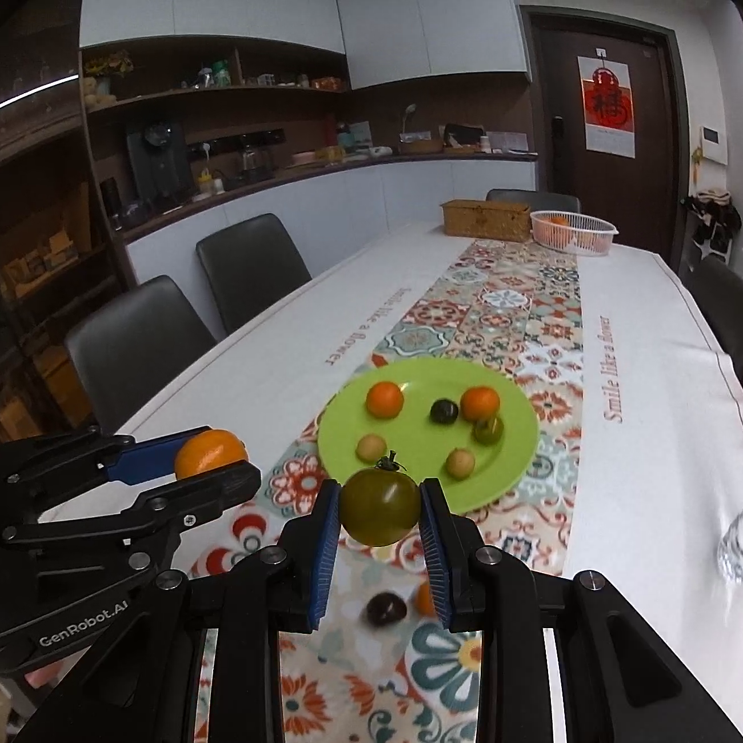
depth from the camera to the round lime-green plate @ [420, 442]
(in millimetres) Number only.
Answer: 344
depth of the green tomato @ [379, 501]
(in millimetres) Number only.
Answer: 106
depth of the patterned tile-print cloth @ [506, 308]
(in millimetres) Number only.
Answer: 558
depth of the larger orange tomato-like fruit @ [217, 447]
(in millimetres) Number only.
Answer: 135
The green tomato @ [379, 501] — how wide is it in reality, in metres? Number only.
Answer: 0.027
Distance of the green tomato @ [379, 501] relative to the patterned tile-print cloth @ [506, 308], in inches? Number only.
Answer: 20.9
